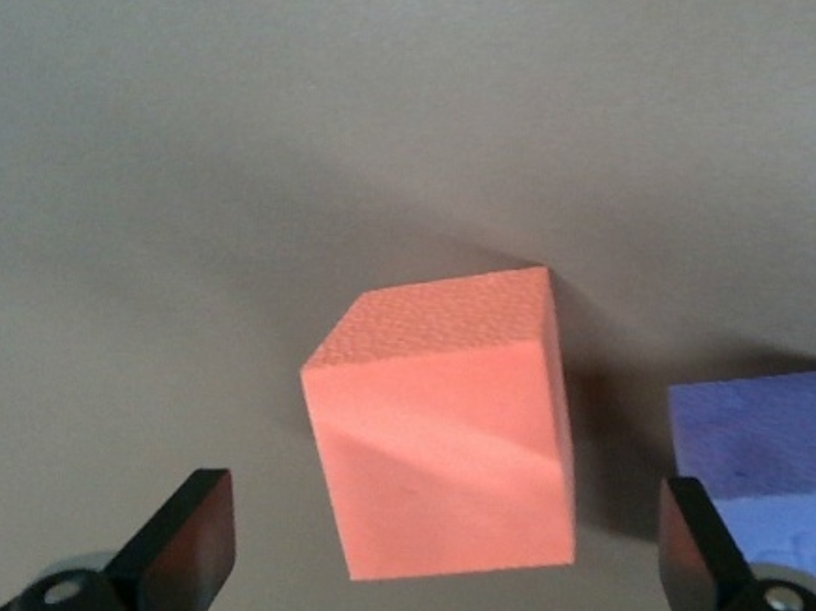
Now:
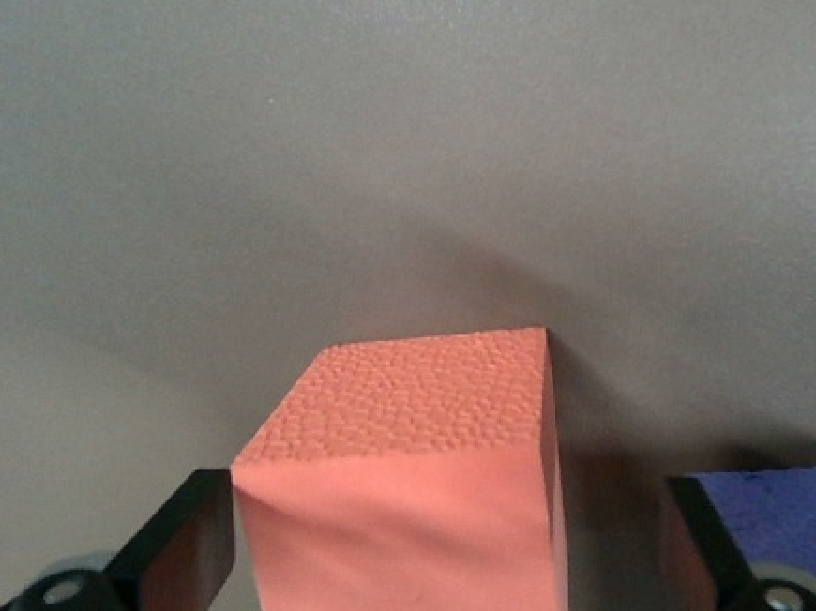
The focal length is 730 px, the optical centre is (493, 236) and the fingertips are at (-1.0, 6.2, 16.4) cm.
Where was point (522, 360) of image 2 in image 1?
[528, 291]
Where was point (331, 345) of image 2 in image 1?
[368, 290]
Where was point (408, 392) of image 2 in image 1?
[435, 316]
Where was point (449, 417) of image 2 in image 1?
[470, 329]
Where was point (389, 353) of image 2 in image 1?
[417, 291]
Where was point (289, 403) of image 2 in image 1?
[340, 330]
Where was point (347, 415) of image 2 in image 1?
[388, 333]
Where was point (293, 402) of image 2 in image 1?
[343, 328]
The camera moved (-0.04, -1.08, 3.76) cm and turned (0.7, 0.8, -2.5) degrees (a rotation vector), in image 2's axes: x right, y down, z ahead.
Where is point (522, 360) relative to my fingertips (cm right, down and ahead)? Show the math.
Match in image 1: (528, 291)
Lens distortion: small
Corrected for the turn = (528, 291) rotated by (-0.7, -0.8, 2.5) degrees = (515, 301)
Parallax in y = 301 - 360 = -59 px
Pixels from centre = 301 - 236 = 65 px
Depth = (focal length * move down - pixels from centre * move ahead) / parallax = (730 * (-1.08) - 65 * 3.76) / (-59) = (-788.4 - 244.4) / (-59) = -1032.8 / (-59) = 17.5 cm
Right of the camera = (x - centre x) * depth / focal length = (522 - 493) * 17.5 / 730 = 0.7 cm
Down from the camera = (y - centre y) * depth / focal length = (360 - 236) * 17.5 / 730 = 3.0 cm
Offset = (right, down, depth) - fingertips = (0.7, 3.0, 17.5) - (-1.0, 6.2, 16.4) = (1.7, -3.2, 1.1) cm
If I closed now, would that point be between the fingertips? no
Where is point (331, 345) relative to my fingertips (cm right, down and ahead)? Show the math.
Match in image 1: (368, 290)
Lens distortion: small
Corrected for the turn = (368, 290) rotated by (-0.7, -0.8, 2.5) degrees = (355, 293)
Parallax in y = 293 - 345 = -52 px
Pixels from centre = 293 - 236 = 57 px
Depth = (focal length * move down - pixels from centre * move ahead) / parallax = (730 * (-1.08) - 57 * 3.76) / (-52) = (-788.4 - 214.32) / (-52) = -1002.72 / (-52) = 19.3 cm
Right of the camera = (x - centre x) * depth / focal length = (331 - 493) * 19.3 / 730 = -4.3 cm
Down from the camera = (y - centre y) * depth / focal length = (345 - 236) * 19.3 / 730 = 2.9 cm
Offset = (right, down, depth) - fingertips = (-4.3, 2.9, 19.3) - (-1.0, 6.2, 16.4) = (-3.3, -3.3, 2.9) cm
If I closed now, would that point be between the fingertips? no
